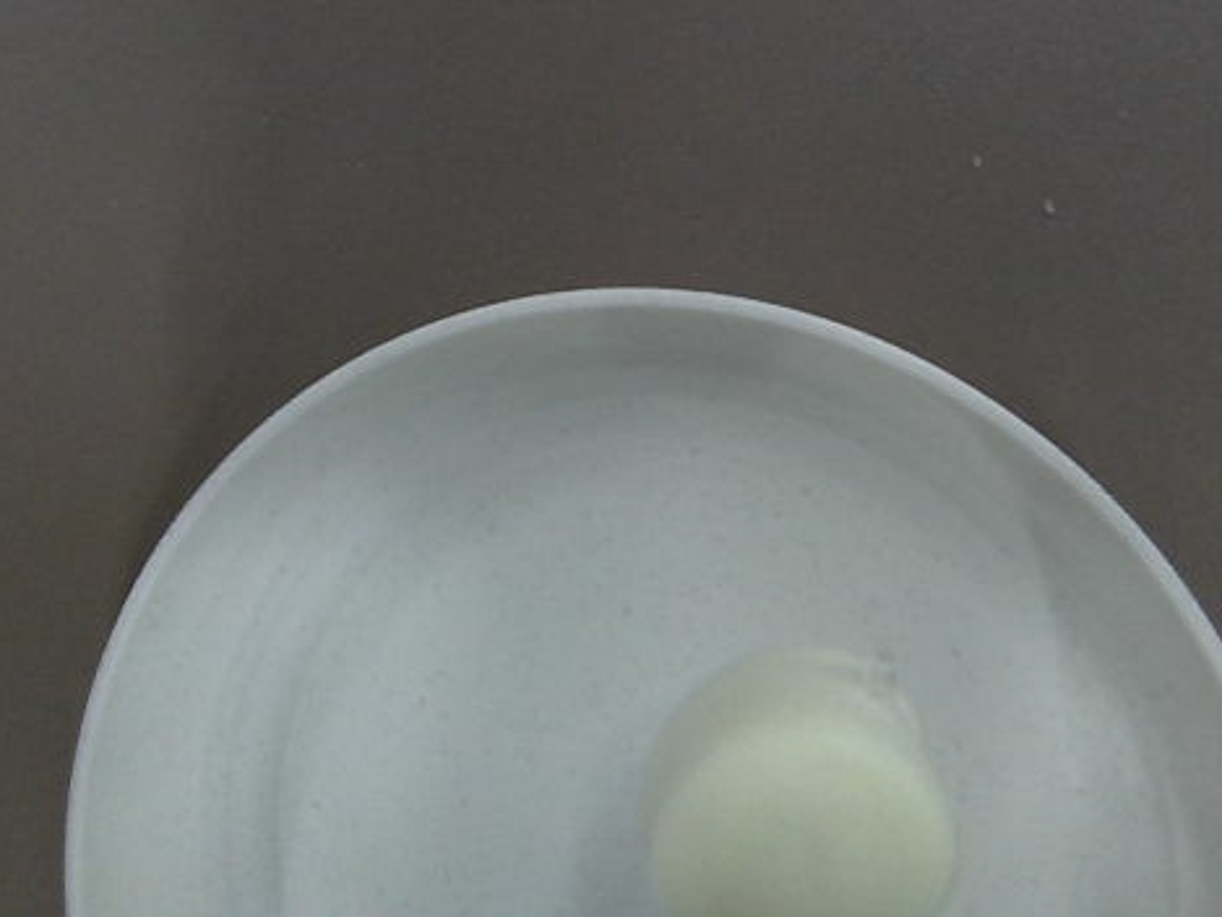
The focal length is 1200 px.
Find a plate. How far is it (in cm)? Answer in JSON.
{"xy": [412, 636], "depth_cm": 22.2}
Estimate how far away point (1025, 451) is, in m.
0.189
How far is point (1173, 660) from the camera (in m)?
0.189
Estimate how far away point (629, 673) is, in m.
0.217
